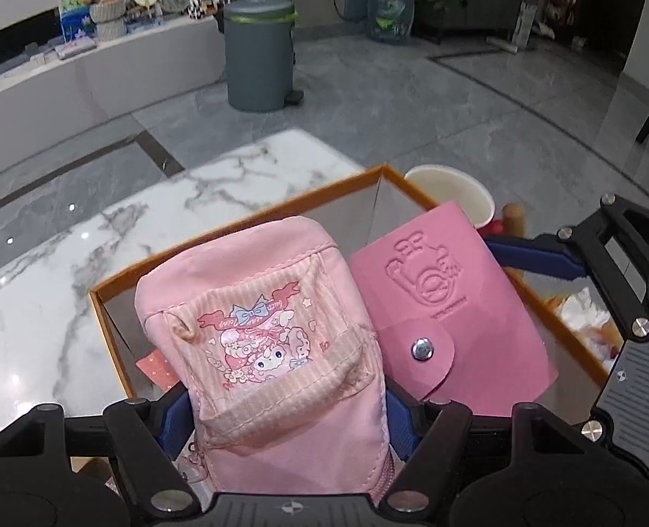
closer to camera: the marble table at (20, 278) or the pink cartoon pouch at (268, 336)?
The pink cartoon pouch
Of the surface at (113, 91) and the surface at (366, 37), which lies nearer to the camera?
The surface at (113, 91)
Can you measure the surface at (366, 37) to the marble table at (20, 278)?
Approx. 2366 mm
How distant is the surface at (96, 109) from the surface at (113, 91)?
Approx. 91 mm
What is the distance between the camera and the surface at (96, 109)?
Approx. 1255 mm
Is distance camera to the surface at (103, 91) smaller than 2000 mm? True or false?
True
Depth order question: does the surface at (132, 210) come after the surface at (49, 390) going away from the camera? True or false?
True
